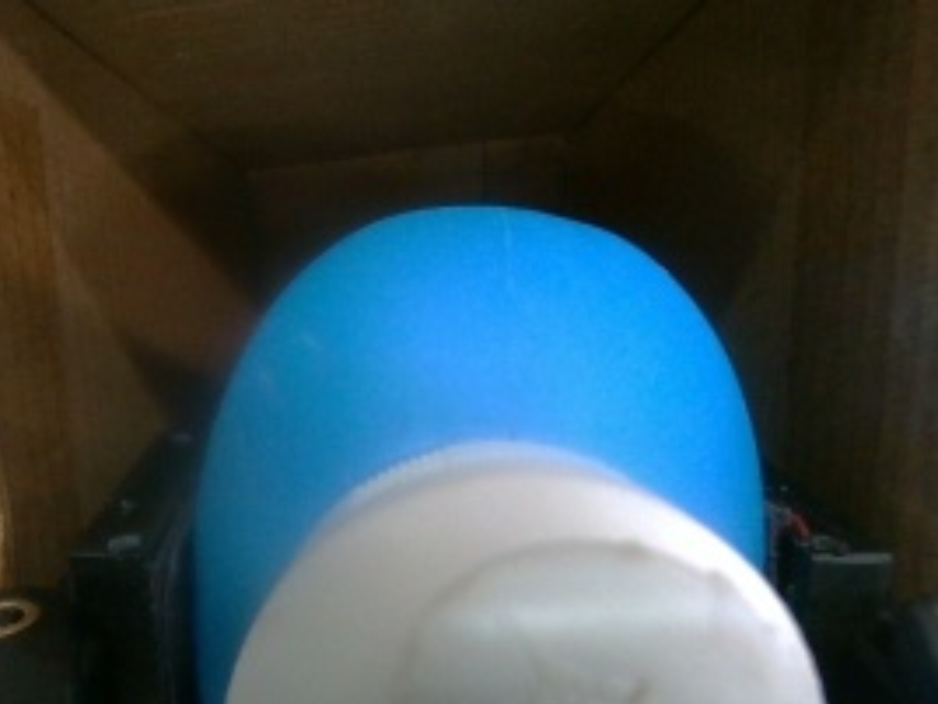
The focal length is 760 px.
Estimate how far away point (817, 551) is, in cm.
7.2
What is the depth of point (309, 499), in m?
0.07
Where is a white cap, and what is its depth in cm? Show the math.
Location: (526, 674)
Opposite edges: (246, 642), (803, 642)
Apparent size = 803 - 246 = 557 px
Actual size ≈ 4.2 cm
Depth = focal length · actual size / apparent size = 760 · 4.2 / 557 = 5.7 cm
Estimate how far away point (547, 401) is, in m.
0.07
